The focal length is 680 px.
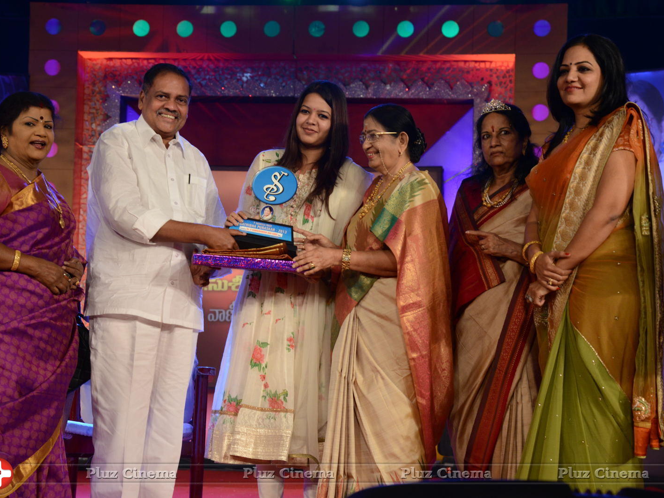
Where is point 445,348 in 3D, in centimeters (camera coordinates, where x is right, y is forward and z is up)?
(50, 305, -44)

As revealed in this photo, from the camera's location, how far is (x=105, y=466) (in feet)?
9.59

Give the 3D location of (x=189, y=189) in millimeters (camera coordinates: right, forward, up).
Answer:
(-682, 3267, 287)

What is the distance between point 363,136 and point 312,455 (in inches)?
58.3

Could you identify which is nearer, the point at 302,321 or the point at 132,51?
the point at 302,321

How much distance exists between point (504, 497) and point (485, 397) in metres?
1.59

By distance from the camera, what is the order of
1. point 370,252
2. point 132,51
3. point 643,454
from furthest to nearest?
point 132,51 → point 370,252 → point 643,454

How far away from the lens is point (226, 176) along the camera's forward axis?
6.79m

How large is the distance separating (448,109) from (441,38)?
0.74 m

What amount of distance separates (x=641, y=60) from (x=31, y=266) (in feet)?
17.2

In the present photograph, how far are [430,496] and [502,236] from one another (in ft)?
6.39

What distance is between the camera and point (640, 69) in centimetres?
545

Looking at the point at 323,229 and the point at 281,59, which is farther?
the point at 281,59

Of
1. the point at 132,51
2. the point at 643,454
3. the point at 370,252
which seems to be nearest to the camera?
the point at 643,454

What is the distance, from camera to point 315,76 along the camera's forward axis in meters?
6.23

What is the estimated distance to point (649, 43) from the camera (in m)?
5.84

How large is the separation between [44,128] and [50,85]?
3.33 meters

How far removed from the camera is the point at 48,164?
5925mm

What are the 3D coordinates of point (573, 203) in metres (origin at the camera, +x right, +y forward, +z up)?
(0.96, 2.72, 0.18)

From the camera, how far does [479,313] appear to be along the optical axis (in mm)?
3174

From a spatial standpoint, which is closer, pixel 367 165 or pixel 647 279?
pixel 647 279

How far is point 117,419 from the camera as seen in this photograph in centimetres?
292

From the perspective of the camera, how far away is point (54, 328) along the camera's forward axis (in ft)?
9.50
